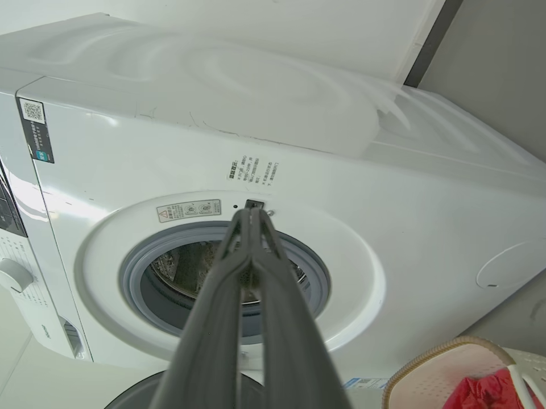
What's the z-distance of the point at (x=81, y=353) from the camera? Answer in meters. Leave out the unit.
0.552
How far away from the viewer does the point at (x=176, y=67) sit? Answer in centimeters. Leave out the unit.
39.4
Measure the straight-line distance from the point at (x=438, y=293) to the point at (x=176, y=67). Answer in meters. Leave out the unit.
0.532
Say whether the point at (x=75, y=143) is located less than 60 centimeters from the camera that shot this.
yep
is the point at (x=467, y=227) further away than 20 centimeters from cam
yep
